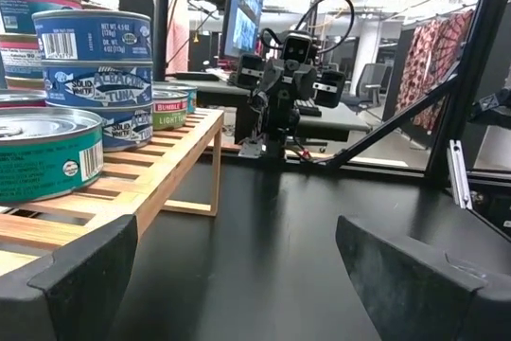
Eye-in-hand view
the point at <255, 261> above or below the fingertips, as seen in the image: below
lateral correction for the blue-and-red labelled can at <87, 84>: left
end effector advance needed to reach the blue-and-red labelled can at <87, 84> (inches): 4.9
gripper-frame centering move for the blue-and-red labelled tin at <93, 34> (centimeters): left: 8.9, up: 7.3
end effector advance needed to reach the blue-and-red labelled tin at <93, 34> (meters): 0.124
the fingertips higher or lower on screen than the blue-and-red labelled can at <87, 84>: lower
